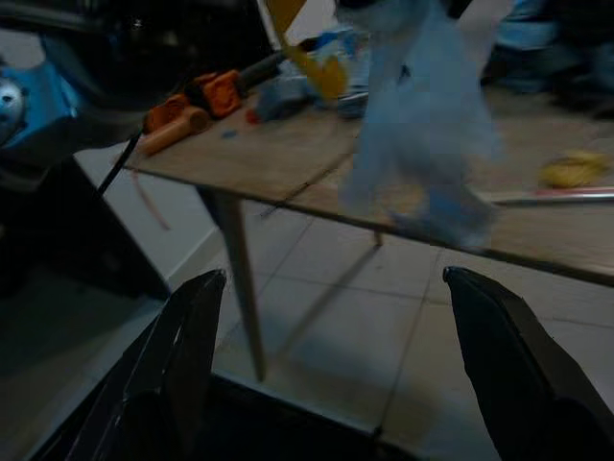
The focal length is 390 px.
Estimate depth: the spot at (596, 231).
23 centimetres

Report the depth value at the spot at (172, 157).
57 centimetres

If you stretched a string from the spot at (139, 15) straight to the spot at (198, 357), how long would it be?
13 centimetres

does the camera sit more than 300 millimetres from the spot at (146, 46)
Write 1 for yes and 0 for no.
0

